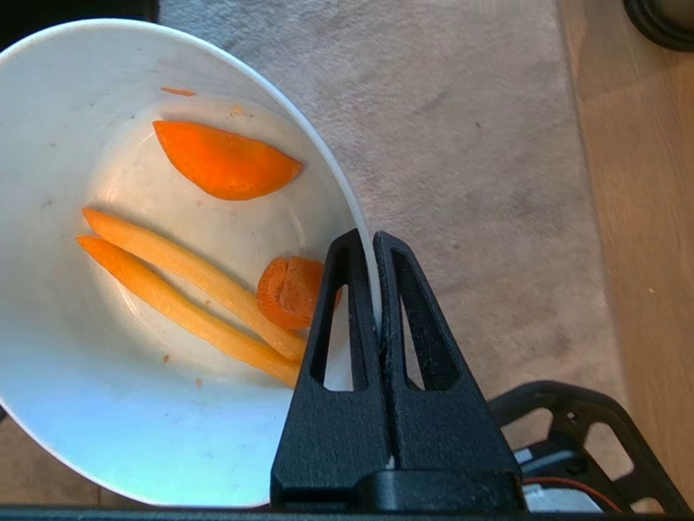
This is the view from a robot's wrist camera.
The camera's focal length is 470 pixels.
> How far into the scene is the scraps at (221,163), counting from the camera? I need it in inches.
5.4
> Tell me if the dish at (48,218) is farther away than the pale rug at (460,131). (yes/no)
no
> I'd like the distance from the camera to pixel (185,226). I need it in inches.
6.0
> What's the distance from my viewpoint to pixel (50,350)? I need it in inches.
5.6
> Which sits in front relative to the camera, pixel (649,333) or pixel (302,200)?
pixel (302,200)
